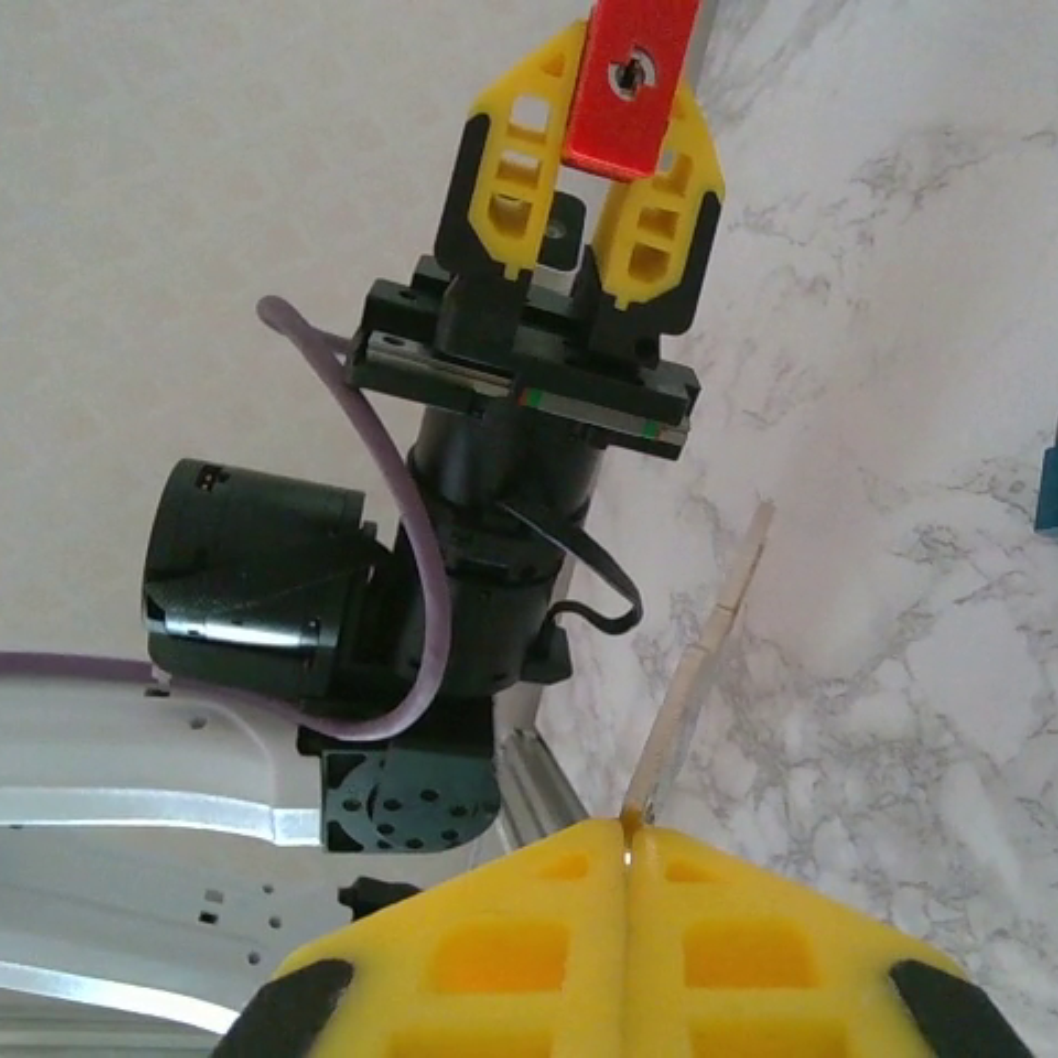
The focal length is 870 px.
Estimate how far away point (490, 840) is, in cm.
74.5
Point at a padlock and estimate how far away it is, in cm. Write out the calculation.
Location: (653, 45)
Opposite edges: (581, 71), (673, 94)
Apparent size = √((673 - 581)² + (94 - 71)²) = 95 px
Actual size ≈ 2.0 cm
Depth = focal length · actual size / apparent size = 870 · 2.0 / 95 = 18.3 cm
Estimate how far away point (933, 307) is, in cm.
32.4
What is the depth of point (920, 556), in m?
0.301
